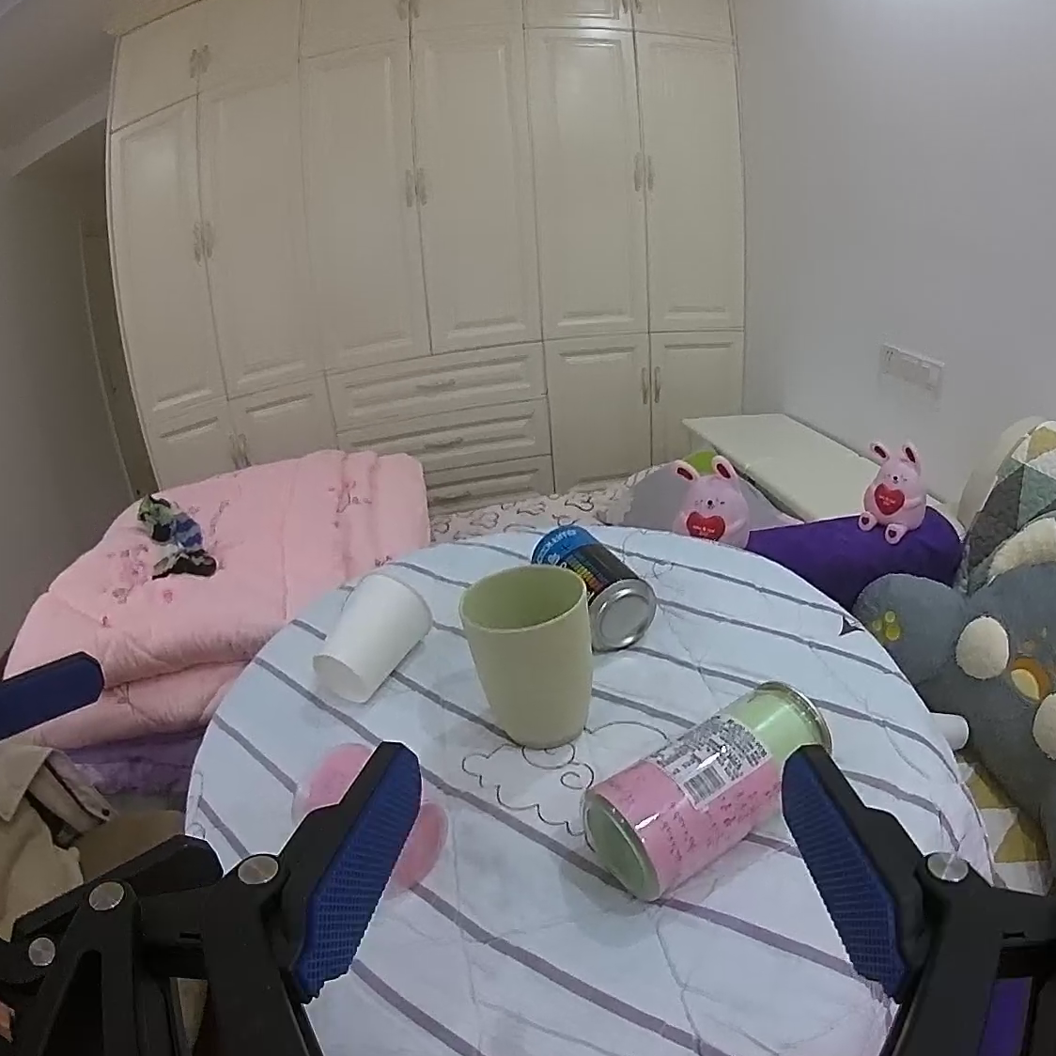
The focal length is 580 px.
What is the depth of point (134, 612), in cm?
79.5
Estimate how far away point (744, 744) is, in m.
0.287
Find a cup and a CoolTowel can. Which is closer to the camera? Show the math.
Cup: at (533, 695), depth ≈ 34.8 cm
CoolTowel can: at (684, 805), depth ≈ 26.2 cm
Comparison: 26.2 < 34.8
Answer: CoolTowel can
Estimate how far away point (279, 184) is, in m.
1.352
